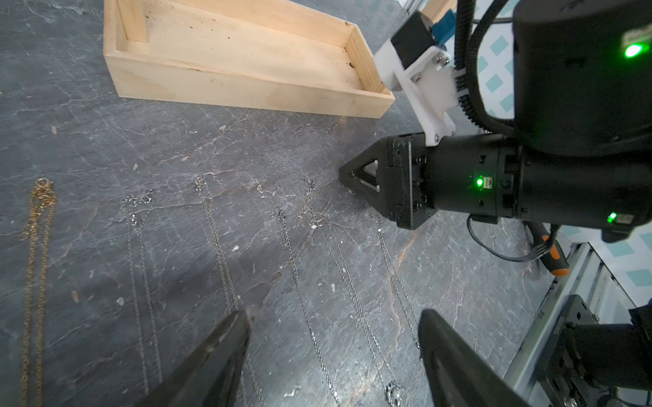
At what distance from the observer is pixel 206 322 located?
0.504 feet

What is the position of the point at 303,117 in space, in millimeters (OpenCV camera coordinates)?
(-31, -91, 278)

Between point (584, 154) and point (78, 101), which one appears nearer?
point (584, 154)

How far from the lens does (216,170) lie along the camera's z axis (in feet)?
0.662

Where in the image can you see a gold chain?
(35, 247)

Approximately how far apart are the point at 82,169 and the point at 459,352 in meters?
0.240

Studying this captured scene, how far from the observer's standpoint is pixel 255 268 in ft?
0.594

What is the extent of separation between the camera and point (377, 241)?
246mm

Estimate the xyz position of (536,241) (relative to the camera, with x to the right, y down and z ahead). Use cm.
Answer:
(34.9, 7.0, 38.3)

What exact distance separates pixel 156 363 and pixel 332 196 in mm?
180

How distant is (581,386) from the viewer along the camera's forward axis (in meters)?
0.273

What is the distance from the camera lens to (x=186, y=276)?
0.523 ft

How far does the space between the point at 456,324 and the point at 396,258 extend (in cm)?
9.3

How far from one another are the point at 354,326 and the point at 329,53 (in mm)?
358

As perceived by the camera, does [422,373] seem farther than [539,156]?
Yes

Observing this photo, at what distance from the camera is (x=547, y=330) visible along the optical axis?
0.304 m

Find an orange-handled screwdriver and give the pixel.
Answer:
(554, 254)

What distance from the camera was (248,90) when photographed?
8.96 inches

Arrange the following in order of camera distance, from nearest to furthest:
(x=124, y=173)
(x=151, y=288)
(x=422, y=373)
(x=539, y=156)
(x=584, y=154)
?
(x=584, y=154), (x=539, y=156), (x=151, y=288), (x=124, y=173), (x=422, y=373)
